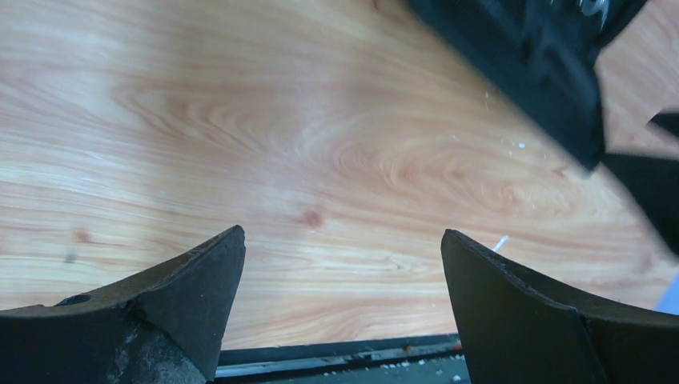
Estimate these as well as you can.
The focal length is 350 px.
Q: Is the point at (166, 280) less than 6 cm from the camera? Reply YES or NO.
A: NO
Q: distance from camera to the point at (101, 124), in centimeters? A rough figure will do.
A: about 17 cm
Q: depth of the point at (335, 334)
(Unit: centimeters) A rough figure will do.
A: about 30 cm
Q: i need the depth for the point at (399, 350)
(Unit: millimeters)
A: about 359 mm
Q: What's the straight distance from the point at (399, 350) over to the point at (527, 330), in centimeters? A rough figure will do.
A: about 31 cm
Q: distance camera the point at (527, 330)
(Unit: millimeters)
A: about 81 mm
